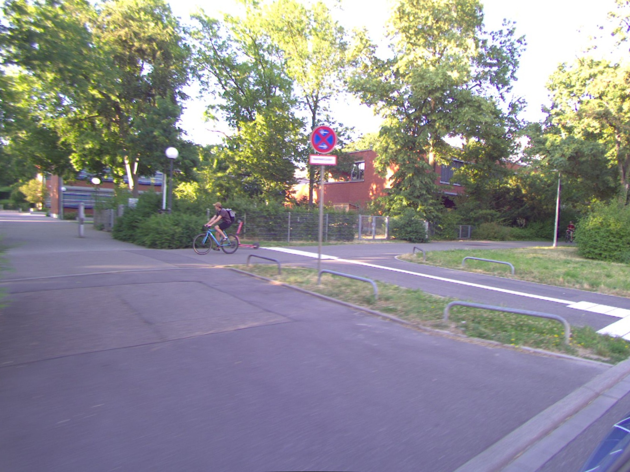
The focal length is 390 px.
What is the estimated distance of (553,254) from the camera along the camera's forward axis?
16518 mm

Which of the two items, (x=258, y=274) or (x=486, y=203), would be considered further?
(x=486, y=203)

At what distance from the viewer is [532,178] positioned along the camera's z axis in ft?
116

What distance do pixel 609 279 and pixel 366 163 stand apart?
36.5 meters

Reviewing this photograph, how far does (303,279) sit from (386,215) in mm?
16785

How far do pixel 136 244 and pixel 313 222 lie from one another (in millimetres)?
8629

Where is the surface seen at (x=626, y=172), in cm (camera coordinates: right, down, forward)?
(1451, -286, 1829)

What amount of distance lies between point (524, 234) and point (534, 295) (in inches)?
1088

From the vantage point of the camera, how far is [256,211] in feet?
61.0

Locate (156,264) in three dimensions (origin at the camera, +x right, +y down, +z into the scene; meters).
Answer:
(-4.04, 0.70, 9.95)

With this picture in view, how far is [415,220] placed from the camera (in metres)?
23.3

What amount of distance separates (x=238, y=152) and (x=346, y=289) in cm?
2762

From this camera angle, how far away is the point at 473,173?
30478 mm

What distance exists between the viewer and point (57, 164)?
34755mm

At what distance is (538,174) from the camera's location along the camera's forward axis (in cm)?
4120

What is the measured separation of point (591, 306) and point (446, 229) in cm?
2131

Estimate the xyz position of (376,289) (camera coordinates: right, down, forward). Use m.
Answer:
(1.13, 0.95, 7.24)

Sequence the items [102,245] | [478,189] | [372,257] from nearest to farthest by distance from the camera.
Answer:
1. [372,257]
2. [102,245]
3. [478,189]

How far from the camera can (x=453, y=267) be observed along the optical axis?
39.3 ft

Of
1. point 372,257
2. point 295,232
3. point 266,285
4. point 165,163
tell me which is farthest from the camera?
point 295,232

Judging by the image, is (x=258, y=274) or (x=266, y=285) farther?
(x=258, y=274)

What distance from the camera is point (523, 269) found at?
37.6 feet
